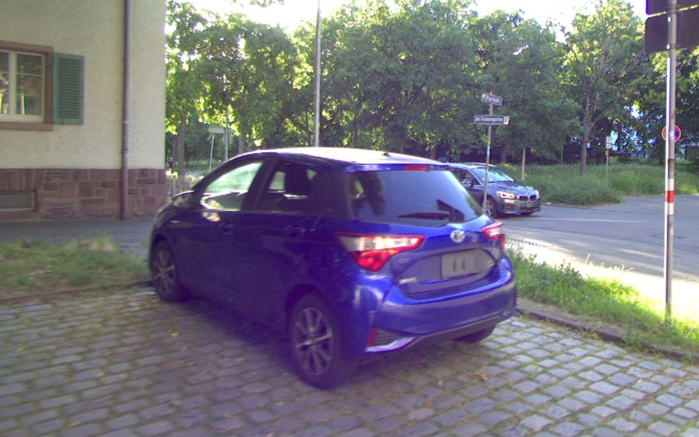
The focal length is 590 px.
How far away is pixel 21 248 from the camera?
7956 millimetres

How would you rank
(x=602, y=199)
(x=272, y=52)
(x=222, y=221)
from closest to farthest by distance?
(x=222, y=221) → (x=602, y=199) → (x=272, y=52)

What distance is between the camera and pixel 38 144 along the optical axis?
1193cm

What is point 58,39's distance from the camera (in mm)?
11919

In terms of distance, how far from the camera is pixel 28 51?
1177 cm

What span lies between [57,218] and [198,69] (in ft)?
45.9

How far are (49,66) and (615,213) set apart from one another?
15444 mm

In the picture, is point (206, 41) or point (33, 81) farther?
point (206, 41)

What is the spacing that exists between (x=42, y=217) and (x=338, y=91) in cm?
2987

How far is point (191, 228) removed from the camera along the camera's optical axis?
17.6 feet

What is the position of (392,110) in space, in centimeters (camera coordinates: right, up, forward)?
(279, 660, 3717)

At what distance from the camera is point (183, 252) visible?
18.1ft

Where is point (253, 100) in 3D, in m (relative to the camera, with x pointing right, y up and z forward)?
(-4.17, 4.98, 25.77)

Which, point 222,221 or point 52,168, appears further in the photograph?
point 52,168

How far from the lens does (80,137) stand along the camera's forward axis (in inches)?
486

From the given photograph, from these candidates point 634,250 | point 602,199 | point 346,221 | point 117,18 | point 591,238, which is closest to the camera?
point 346,221

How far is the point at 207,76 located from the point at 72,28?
13.2 m

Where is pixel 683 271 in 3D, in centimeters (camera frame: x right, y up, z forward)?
(467, -71, 808)

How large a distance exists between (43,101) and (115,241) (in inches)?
186

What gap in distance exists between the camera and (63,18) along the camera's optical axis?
11.9 m

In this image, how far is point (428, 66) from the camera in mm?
31372

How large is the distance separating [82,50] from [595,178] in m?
23.9

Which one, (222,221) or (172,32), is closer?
(222,221)
